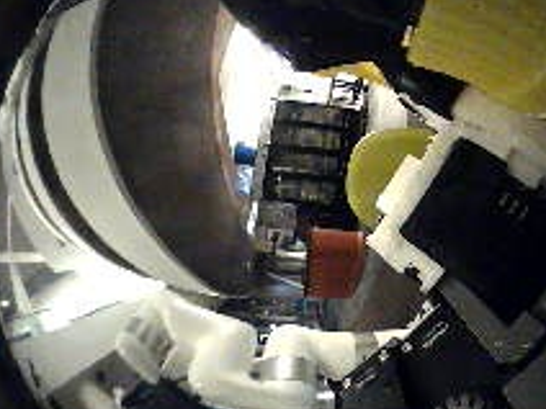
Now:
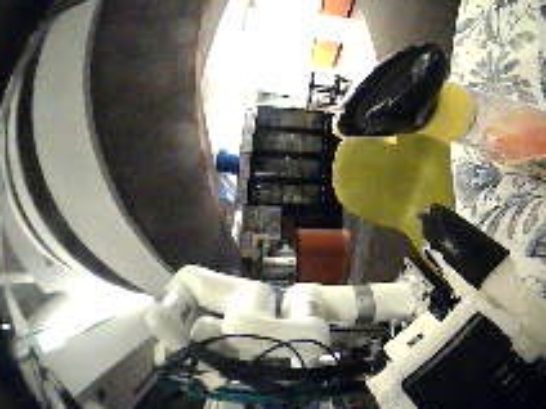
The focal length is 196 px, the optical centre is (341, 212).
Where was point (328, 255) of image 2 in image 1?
[340, 256]
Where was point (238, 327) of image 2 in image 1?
[205, 382]
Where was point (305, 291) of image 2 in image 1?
[292, 338]
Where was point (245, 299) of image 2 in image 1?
[218, 349]
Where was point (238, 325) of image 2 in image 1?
[205, 380]
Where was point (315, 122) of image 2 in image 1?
[336, 118]
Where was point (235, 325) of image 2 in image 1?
[202, 379]
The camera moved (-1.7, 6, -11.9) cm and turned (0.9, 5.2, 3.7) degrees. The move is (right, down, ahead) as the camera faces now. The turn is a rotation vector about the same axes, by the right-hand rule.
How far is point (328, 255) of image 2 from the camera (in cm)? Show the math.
Same point in image 1: (340, 256)
Lens distortion: small
Without the rotation = (340, 256) rotated by (-0.9, -5.2, -3.7) degrees = (325, 260)
Shift in y = 260 - 255 = 5 px, too small to triangulate
Estimated depth ~ 294.1 cm
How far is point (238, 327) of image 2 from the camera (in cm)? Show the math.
Same point in image 1: (205, 382)
Lens distortion: too large to triangulate
Estimated depth ~ 27.5 cm
